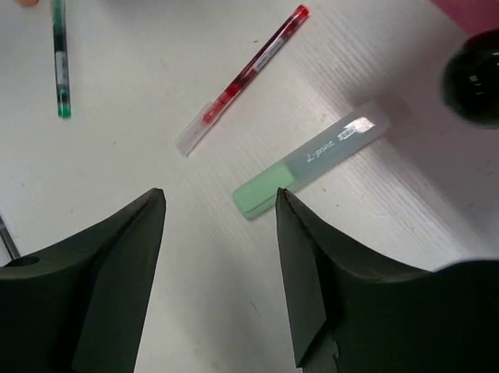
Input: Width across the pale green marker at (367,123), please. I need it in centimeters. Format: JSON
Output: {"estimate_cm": 2.3}
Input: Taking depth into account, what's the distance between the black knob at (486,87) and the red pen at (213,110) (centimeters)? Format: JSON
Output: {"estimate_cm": 19.2}
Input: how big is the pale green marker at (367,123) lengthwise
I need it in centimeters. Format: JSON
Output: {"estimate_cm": 11.7}
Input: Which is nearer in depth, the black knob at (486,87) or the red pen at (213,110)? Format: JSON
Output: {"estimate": "black knob"}
